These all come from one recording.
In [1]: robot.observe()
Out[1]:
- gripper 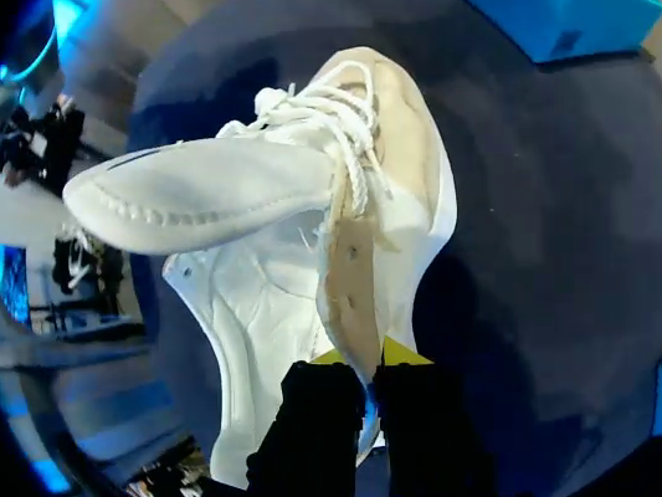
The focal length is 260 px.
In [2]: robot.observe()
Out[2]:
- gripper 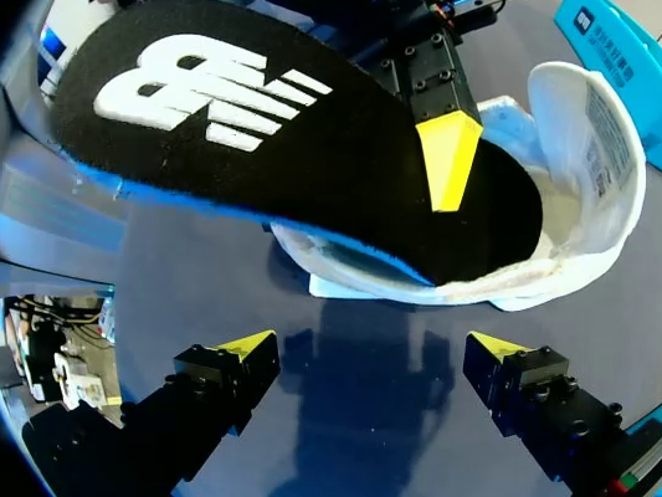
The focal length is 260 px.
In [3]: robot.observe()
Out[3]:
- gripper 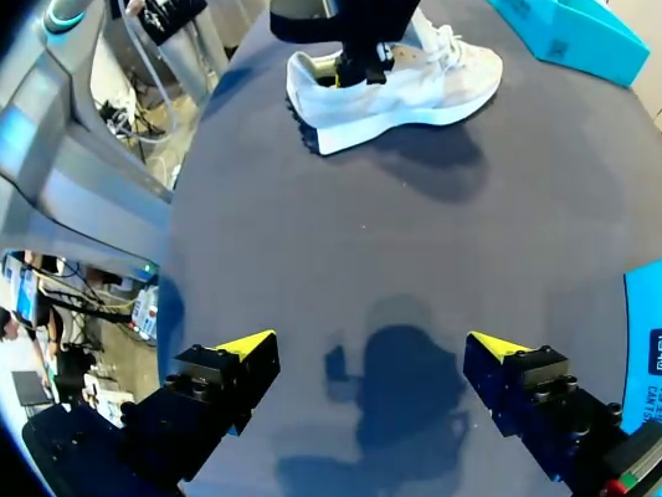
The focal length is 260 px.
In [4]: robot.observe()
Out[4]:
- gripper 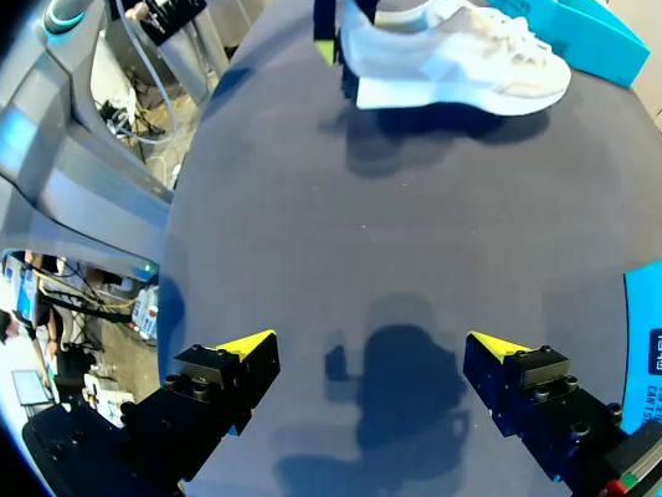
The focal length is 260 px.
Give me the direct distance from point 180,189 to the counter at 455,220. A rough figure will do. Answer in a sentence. Taking depth into account, point 180,189 and the counter at 455,220 are 40 cm apart.
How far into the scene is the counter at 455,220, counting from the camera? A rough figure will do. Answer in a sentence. In camera coordinates, the counter at 455,220 has a depth of 25 cm.
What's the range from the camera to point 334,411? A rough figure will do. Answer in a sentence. From the viewpoint of this photo, point 334,411 is 23 cm away.
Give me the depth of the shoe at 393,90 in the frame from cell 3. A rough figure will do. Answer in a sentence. The shoe at 393,90 in the frame from cell 3 sits 23 cm from the camera.
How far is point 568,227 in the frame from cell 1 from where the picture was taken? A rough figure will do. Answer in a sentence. Point 568,227 in the frame from cell 1 is at a depth of 16 cm.
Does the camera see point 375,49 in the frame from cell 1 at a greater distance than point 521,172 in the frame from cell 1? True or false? true
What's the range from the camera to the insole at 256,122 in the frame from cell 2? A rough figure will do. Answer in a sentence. The distance between the lens and the insole at 256,122 in the frame from cell 2 is 5 cm.
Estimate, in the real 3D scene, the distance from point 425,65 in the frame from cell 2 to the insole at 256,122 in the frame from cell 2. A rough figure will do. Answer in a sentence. As the crow flies, point 425,65 in the frame from cell 2 to the insole at 256,122 in the frame from cell 2 is 8 cm.
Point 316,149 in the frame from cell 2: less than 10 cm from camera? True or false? true
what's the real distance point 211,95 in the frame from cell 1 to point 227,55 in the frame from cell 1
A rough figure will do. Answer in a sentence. Between point 211,95 in the frame from cell 1 and point 227,55 in the frame from cell 1, the distance is 9 cm.
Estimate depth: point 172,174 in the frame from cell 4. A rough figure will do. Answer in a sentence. Measured from the camera, point 172,174 in the frame from cell 4 is 155 cm away.
